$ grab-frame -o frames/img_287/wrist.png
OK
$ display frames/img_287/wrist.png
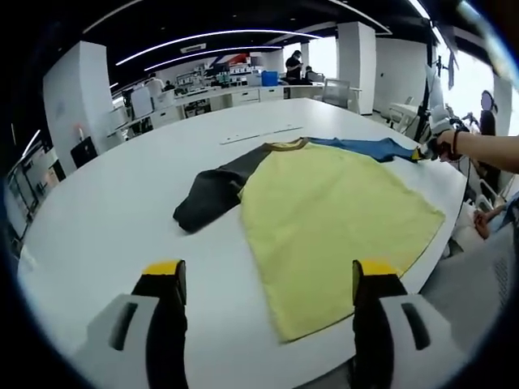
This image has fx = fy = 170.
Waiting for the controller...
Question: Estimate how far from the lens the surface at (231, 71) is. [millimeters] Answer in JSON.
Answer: {"answer_mm": 4719}

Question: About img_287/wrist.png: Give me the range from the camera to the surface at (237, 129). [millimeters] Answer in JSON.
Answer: {"answer_mm": 616}

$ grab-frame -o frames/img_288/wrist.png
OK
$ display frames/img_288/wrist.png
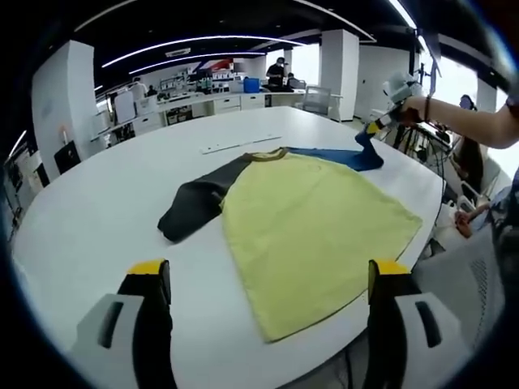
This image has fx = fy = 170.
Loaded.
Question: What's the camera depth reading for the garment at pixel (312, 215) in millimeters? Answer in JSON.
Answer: {"answer_mm": 294}

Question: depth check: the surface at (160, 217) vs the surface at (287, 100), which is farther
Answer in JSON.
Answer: {"answer": "surface at (287, 100)"}

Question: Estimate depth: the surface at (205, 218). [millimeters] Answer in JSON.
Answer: {"answer_mm": 286}

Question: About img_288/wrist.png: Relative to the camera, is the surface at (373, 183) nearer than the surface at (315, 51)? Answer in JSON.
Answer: {"answer": true}

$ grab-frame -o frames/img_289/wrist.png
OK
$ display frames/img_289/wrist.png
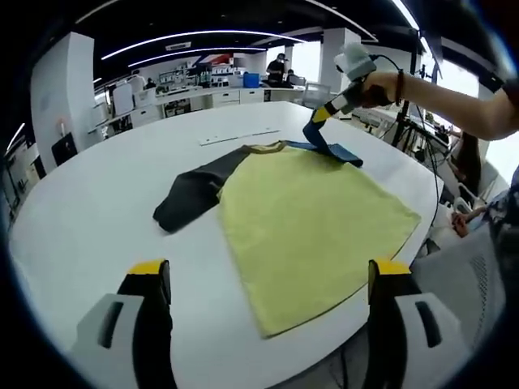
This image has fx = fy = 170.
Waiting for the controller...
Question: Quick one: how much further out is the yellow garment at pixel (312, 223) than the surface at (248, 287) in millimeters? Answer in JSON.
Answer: {"answer_mm": 82}

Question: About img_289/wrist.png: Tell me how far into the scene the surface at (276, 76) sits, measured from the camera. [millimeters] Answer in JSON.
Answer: {"answer_mm": 3385}

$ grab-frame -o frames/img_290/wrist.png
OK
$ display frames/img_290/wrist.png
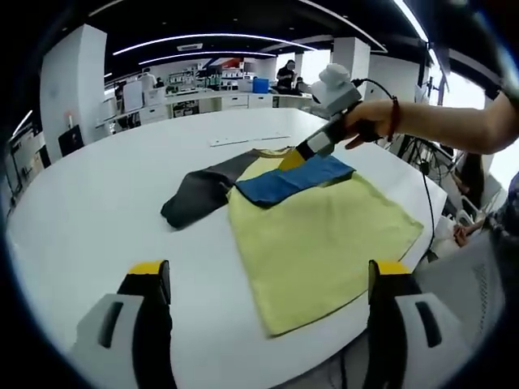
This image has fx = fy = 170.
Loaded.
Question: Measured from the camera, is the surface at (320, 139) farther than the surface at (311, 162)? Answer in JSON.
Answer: {"answer": false}

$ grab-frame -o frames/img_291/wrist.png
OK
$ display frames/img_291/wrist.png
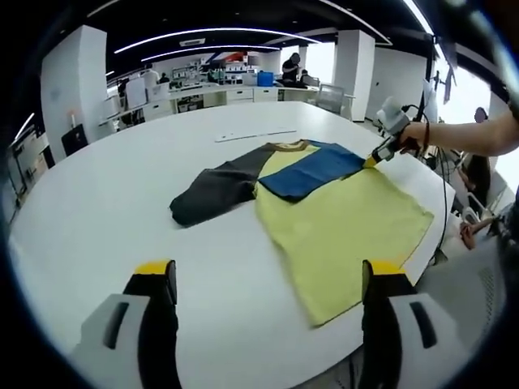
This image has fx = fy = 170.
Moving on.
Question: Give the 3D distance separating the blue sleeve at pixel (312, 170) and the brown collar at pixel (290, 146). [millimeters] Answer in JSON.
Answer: {"answer_mm": 129}

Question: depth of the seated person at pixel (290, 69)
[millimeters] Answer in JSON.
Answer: {"answer_mm": 3230}

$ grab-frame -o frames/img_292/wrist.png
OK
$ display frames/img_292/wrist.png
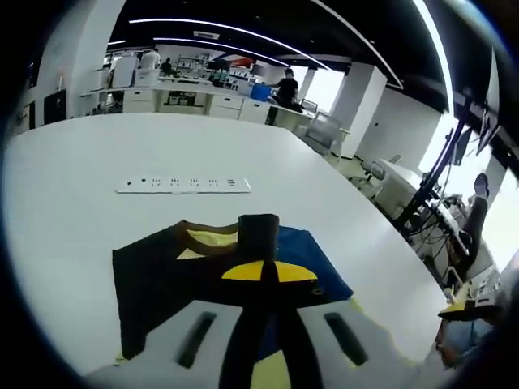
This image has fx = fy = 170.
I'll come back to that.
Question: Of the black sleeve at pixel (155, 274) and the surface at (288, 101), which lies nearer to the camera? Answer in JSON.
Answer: {"answer": "black sleeve at pixel (155, 274)"}

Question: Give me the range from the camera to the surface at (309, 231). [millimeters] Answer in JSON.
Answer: {"answer_mm": 321}

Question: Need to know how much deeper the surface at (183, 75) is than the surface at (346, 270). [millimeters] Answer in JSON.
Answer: {"answer_mm": 3792}

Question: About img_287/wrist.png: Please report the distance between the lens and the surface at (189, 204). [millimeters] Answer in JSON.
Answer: {"answer_mm": 271}

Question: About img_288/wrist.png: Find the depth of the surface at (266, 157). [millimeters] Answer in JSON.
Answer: {"answer_mm": 470}

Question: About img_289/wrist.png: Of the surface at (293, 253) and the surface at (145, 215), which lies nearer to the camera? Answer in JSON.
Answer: {"answer": "surface at (293, 253)"}

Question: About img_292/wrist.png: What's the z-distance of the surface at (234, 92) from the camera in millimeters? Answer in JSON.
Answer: {"answer_mm": 2303}

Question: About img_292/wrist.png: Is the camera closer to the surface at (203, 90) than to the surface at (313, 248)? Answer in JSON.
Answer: {"answer": false}

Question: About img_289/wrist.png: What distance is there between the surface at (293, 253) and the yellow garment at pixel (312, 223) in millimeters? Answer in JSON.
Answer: {"answer_mm": 66}

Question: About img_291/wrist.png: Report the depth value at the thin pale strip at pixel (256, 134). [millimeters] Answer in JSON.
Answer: {"answer_mm": 551}

